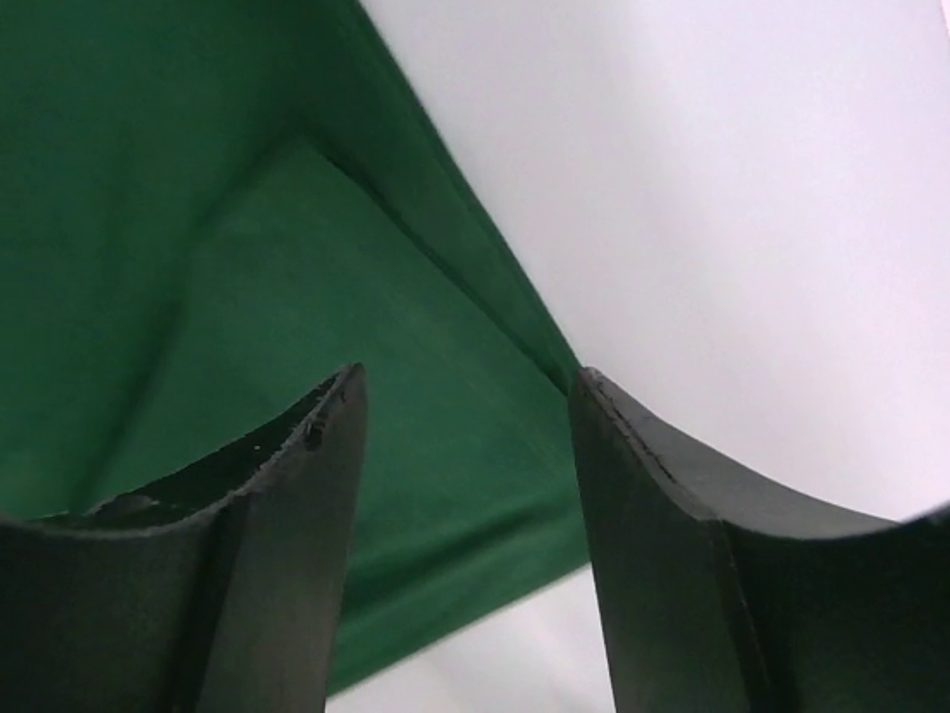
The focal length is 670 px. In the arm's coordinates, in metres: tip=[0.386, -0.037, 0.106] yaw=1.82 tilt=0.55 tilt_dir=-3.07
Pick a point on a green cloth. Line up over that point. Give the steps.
Green cloth: at (191, 197)
Spot straight below the gripper: (448, 270)
Offset right in the image ≈ -0.082 m
Offset up in the image ≈ 0.026 m
Image right, in the arm's axes = (cos(yaw), sin(yaw)) = (cos(1.82), sin(1.82)) = (-0.247, 0.969)
Image up, in the arm's axes = (-sin(yaw), cos(yaw)) = (-0.969, -0.247)
Move = offset right * image right + offset up * image up = -0.082 * (-0.247, 0.969) + 0.026 * (-0.969, -0.247) = (-0.005, -0.086) m
New position = tip + move = (0.386, -0.037) + (-0.005, -0.086) = (0.381, -0.123) m
Distance to move = sqrt((-0.005)^2 + (-0.086)^2) = 0.086 m
Lined up before moving (within 0.02 m)? 0.086 >= 0.02, so no
